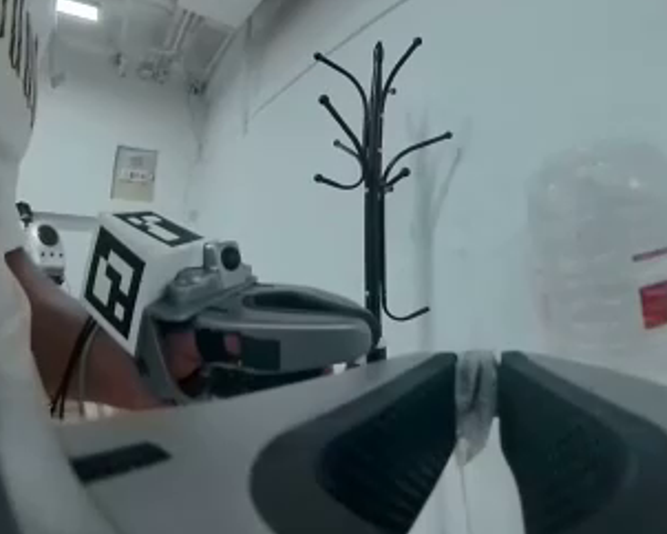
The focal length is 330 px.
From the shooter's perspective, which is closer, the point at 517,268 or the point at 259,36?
the point at 517,268

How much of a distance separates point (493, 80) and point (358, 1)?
3.246 ft

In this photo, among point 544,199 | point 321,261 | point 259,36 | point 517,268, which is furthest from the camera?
point 259,36

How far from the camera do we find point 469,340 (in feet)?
2.797

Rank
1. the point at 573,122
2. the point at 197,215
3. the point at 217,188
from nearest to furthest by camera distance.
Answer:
the point at 573,122, the point at 217,188, the point at 197,215

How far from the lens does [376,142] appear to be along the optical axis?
2.606 ft

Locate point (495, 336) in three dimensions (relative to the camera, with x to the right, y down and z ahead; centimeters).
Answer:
(38.7, 19.0, 77.8)

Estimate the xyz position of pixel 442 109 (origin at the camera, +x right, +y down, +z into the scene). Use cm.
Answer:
(30.1, -46.7, 88.3)

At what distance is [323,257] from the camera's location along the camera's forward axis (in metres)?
1.478

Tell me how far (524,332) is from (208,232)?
3143 millimetres

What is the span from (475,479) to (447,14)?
4.454 feet

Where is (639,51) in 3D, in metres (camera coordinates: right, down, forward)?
(0.596, -0.432, 0.387)

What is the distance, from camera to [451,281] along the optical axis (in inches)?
35.04

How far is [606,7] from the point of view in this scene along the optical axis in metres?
0.424

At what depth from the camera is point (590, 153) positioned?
337mm

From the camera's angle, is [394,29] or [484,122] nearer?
[484,122]

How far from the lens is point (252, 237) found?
225.2cm

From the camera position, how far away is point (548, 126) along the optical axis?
60.0 cm

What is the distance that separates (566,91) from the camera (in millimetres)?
549

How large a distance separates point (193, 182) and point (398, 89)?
3.575 meters

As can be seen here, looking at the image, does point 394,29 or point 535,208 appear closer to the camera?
point 535,208

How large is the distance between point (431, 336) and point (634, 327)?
0.673m

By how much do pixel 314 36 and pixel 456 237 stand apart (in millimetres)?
1480
